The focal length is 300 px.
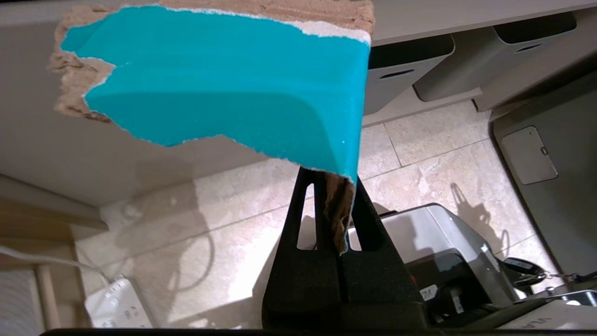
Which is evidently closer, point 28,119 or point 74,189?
point 28,119

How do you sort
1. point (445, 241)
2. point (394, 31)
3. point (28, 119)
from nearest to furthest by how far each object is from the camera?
1. point (28, 119)
2. point (394, 31)
3. point (445, 241)

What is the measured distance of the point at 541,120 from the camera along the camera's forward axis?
83.7 centimetres

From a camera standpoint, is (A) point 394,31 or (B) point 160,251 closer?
(A) point 394,31

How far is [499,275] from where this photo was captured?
0.60 metres

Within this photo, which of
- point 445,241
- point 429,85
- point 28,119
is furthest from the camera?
point 429,85

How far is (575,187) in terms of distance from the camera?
2.617 ft

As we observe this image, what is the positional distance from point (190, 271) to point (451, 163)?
0.80 metres

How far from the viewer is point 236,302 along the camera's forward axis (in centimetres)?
71.5

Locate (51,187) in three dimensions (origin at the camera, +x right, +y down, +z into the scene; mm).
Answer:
(-401, 28, 489)

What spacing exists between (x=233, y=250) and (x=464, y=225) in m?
0.52

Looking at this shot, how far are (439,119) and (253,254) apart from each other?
0.70 m

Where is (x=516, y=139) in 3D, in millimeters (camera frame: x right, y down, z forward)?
(656, -94, 914)

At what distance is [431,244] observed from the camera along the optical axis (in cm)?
57.8

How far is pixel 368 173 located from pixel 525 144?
1.574 feet

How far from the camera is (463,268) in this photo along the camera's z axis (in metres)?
0.59

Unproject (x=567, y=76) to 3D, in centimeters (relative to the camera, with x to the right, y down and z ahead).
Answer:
(72.8, -25.4, 82.0)

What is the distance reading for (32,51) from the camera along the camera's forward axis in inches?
8.86

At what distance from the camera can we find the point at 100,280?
2.205 ft

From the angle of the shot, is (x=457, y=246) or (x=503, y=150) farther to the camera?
(x=503, y=150)

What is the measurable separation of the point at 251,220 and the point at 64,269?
394mm

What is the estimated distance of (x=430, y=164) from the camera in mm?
917

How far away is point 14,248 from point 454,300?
2.516 feet
